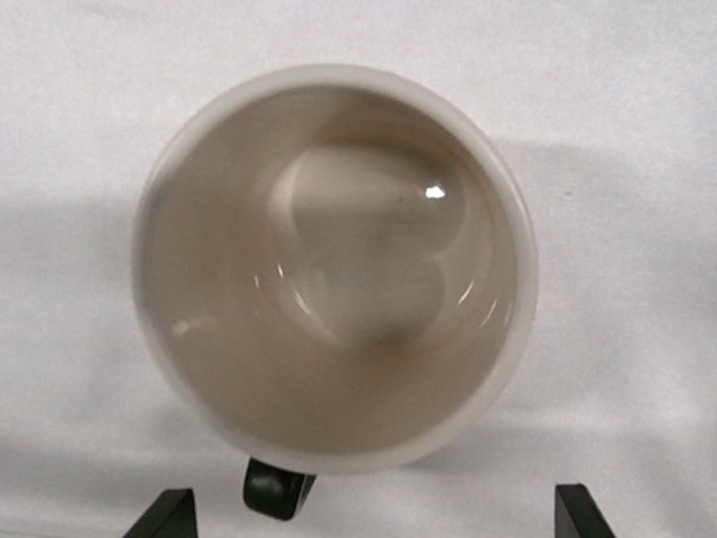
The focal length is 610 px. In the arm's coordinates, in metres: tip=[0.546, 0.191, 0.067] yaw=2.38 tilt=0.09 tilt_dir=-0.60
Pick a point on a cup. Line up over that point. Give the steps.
Cup: at (336, 259)
Going straight down, the gripper lands at: (391, 446)
Gap right in the image ≈ -0.022 m
Gap up in the image ≈ 0.058 m
Image right, in the arm's axes = (cos(yaw), sin(yaw)) = (cos(2.38), sin(2.38)) = (-0.724, 0.690)
Image up, in the arm's axes = (-sin(yaw), cos(yaw)) = (-0.690, -0.724)
Move = gap right × image right + gap up × image up = -0.022 × (-0.724, 0.690) + 0.058 × (-0.690, -0.724) = (-0.024, -0.057) m
Target = tip + move = (0.546, 0.191) + (-0.024, -0.057) = (0.522, 0.134) m
Length of the move = √((-0.024)² + (-0.057)²) = 0.062 m
Lined up to begin with (within 0.02 m)? 0.062 ≥ 0.02, so no
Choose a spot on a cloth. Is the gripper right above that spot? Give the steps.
Cloth: at (645, 50)
Going straight down, the gripper lands at: (391, 446)
Gap right in the image ≈ 0.085 m
Gap up in the image ≈ 0.128 m
Image right, in the arm's axes = (cos(yaw), sin(yaw)) = (cos(2.38), sin(2.38)) = (-0.724, 0.690)
Image up, in the arm's axes = (-sin(yaw), cos(yaw)) = (-0.690, -0.724)
Move = gap right × image right + gap up × image up = 0.085 × (-0.724, 0.690) + 0.128 × (-0.690, -0.724) = (-0.150, -0.034) m
Target = tip + move = (0.546, 0.191) + (-0.150, -0.034) = (0.396, 0.157) m
Length of the move = √((-0.150)² + (-0.034)²) = 0.154 m
Lined up (within 0.02 m)? 0.154 ≥ 0.02, so no
